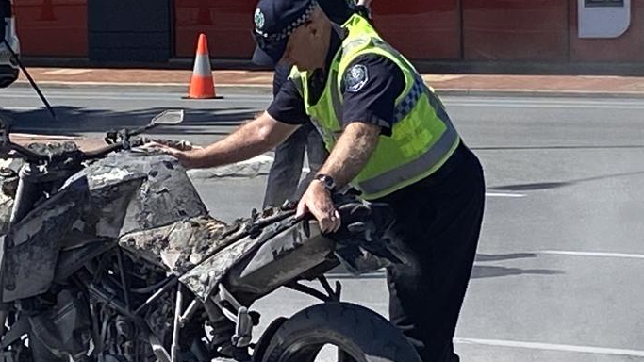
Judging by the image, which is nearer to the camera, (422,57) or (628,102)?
(628,102)

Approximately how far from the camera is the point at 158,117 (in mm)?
6882

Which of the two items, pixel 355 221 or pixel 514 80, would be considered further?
pixel 514 80

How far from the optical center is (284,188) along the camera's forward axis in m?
9.74

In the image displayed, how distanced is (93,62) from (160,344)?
24082mm

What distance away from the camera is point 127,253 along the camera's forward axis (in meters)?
6.55

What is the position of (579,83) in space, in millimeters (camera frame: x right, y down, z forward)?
(3267, -1239, 25360)

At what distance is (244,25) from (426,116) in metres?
22.7

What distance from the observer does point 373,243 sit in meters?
6.11

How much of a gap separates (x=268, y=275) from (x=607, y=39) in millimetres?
21516

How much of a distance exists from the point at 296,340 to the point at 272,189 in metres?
3.52

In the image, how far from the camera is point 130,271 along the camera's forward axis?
6.60m

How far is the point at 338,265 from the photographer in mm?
6194

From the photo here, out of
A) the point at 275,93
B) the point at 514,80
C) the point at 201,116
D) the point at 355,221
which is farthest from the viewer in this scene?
the point at 514,80

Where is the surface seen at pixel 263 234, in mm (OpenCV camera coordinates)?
(-181, 165, 6148)

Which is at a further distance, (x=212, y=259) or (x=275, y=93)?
(x=275, y=93)

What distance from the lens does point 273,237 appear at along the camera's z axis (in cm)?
610

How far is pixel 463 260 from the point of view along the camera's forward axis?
6698mm

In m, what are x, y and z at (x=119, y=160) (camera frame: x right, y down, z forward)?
(-0.67, -0.07, 6.58)

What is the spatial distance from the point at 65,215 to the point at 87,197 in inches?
3.9

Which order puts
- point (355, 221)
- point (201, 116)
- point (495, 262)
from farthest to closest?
point (201, 116), point (495, 262), point (355, 221)

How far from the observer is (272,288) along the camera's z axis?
6156 millimetres

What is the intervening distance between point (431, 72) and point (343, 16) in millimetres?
18552
